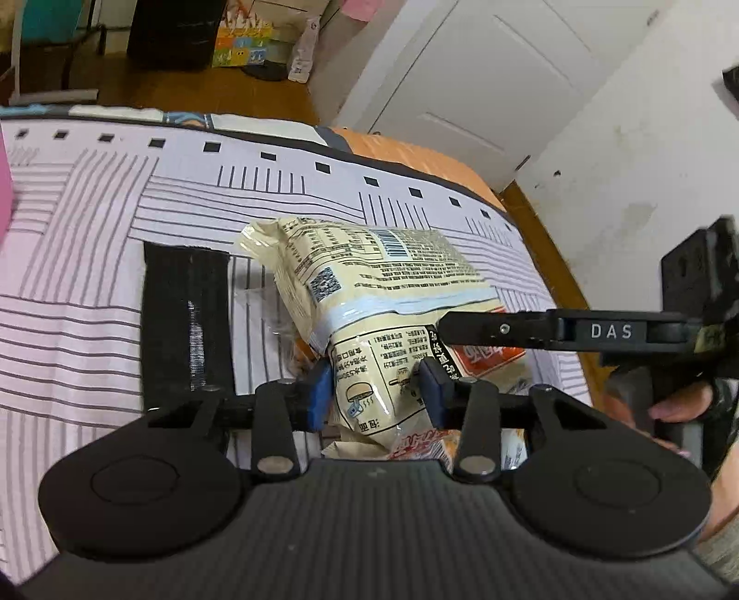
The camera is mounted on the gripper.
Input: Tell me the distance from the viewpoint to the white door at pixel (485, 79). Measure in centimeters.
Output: 104.4 centimeters
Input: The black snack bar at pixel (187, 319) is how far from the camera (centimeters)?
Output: 16.9 centimeters
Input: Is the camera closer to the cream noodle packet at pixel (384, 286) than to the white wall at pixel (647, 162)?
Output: yes
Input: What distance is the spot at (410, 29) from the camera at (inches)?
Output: 33.0 inches
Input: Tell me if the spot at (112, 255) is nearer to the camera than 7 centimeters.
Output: no
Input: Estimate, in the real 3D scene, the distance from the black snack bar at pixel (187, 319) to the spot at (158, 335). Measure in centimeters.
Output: 2.0 centimeters
